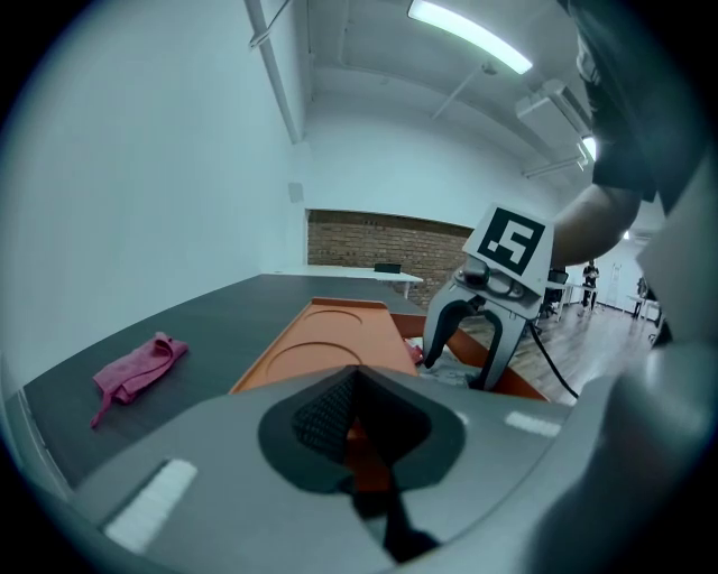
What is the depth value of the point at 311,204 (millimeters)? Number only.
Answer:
1689
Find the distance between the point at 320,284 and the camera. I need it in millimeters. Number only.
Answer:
834
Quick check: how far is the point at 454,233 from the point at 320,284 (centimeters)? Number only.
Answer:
214
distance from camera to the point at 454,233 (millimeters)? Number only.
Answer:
2109
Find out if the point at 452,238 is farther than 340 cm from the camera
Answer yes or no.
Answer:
no
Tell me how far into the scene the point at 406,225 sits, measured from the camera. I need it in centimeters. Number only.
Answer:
200
